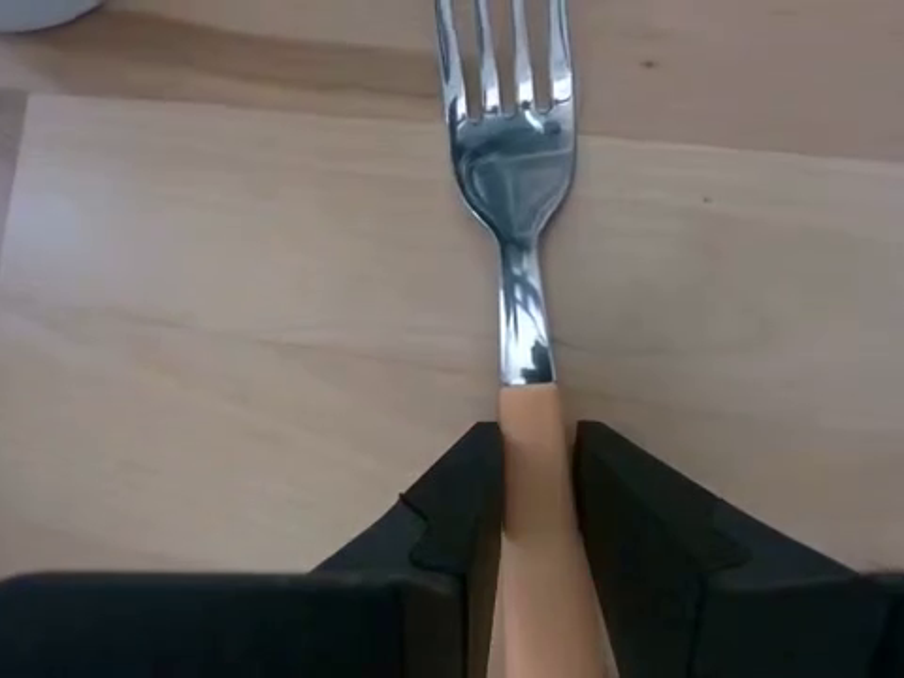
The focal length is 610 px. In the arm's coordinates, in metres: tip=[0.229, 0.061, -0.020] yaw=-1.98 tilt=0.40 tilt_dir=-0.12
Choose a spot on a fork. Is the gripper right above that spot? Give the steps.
Fork: at (505, 117)
Spot straight below the gripper: (528, 450)
Error right in the picture ≈ -0.004 m
Error up in the picture ≈ 0.062 m
Picture right, in the arm's axes = (cos(yaw), sin(yaw)) = (cos(-1.98), sin(-1.98)) = (-0.398, -0.917)
Picture up, in the arm's axes = (-sin(yaw), cos(yaw)) = (0.917, -0.398)
Move = error right * picture right + error up * picture up = -0.004 * (-0.398, -0.917) + 0.062 * (0.917, -0.398) = (0.058, -0.021) m
New position = tip + move = (0.229, 0.061) + (0.058, -0.021) = (0.287, 0.040) m
Distance to move = sqrt(0.058^2 + (-0.021)^2) = 0.062 m
Lined up (within 0.02 m)? 0.062 >= 0.02, so no
